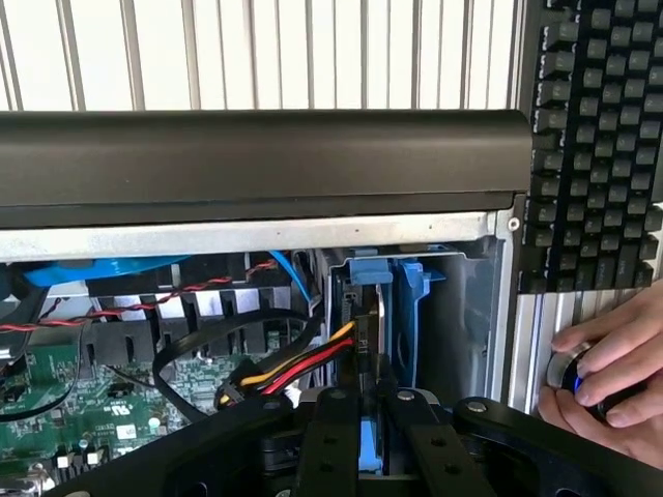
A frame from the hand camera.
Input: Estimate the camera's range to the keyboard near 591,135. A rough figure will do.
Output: 29 cm
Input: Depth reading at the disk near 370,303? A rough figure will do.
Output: 17 cm
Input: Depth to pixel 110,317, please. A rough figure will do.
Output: 22 cm
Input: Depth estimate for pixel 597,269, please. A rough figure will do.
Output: 32 cm
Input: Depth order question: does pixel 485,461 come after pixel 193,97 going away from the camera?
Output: no
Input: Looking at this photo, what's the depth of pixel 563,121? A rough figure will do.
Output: 29 cm
